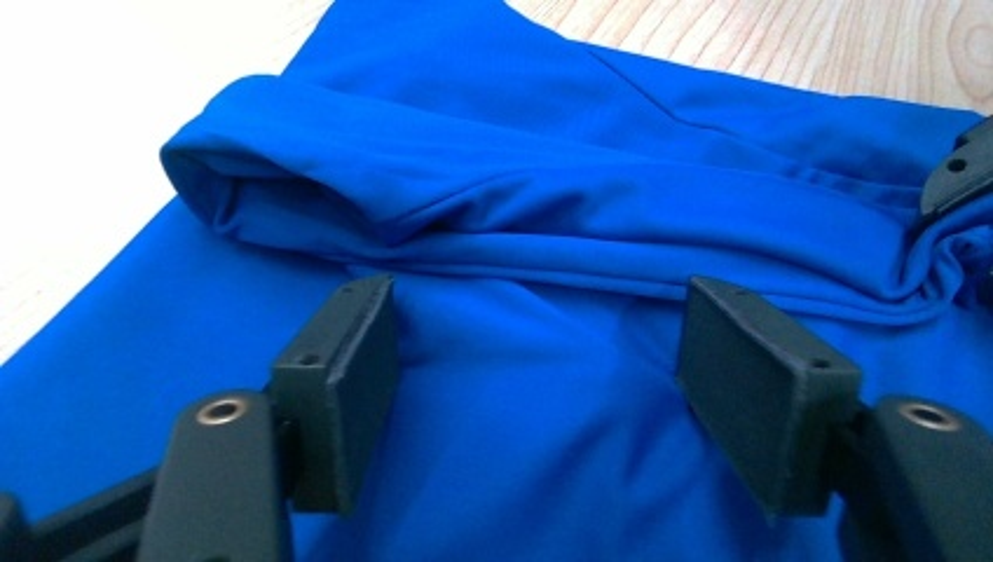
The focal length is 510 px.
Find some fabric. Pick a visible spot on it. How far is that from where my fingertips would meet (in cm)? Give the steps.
Where the fingertips would meet: pixel (539, 314), depth ≈ 11.4 cm
Fabric: pixel (523, 167), depth ≈ 10.0 cm
Ahead = object depth - fingertip depth = 10.0 - 11.4 = -1.4 cm
Right of the fingertips ≈ -0.4 cm
Down from the fingertips ≈ -3.0 cm
Straight-line distance = √(ahead² + right² + down²) = √((-1.4)² + (-0.4)² + (-3.0)²) = 3.3 cm
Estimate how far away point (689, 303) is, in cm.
8.7
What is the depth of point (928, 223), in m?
0.100
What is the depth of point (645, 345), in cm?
9.6
